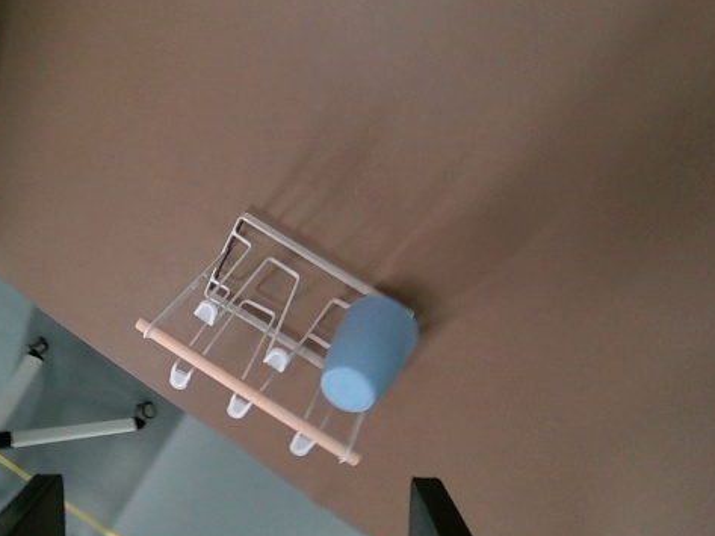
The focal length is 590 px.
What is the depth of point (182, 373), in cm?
60.8
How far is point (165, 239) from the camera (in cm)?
72.3
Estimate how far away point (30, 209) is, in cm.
78.1
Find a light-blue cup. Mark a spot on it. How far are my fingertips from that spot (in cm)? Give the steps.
Where the fingertips would meet: at (240, 487), depth ≈ 16.4 cm
Light-blue cup: at (378, 334), depth ≈ 57.9 cm
Ahead = object depth − fingertip depth = 57.9 − 16.4 = 41.5 cm
Right of the fingertips ≈ 11.1 cm
Down from the fingertips ≈ 0.5 cm
Total distance = √(ahead² + right² + down²) = √(41.5² + 11.1² + 0.5²) = 43.0 cm
